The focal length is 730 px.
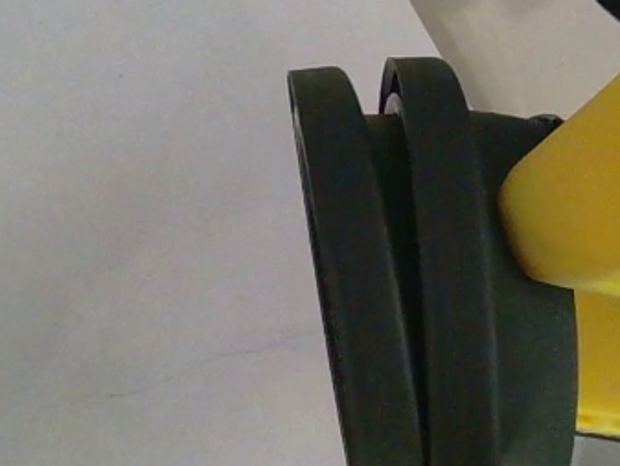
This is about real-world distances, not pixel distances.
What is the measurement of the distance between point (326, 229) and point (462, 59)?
392mm

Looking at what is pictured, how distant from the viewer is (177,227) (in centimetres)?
24.0

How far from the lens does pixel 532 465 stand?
0.302 feet

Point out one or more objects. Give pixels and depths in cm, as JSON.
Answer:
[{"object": "coffee lids", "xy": [449, 334], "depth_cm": 8.6}]

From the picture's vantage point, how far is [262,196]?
27.6cm

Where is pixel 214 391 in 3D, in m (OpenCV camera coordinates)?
(-0.032, 0.052, 0.235)

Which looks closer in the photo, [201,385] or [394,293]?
[394,293]

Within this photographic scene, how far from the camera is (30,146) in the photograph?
0.21m

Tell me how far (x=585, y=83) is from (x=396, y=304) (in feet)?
1.30

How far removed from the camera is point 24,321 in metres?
0.19

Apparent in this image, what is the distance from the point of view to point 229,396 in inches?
9.42

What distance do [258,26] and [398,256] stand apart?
22.8 centimetres

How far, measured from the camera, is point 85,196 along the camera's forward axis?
21.6 cm

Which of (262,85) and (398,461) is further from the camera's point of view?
(262,85)

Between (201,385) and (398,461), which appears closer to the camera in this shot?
(398,461)

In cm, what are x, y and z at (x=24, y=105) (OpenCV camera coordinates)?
(-8.1, -3.6, 20.8)

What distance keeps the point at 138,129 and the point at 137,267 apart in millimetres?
46

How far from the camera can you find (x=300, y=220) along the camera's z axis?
29.1cm
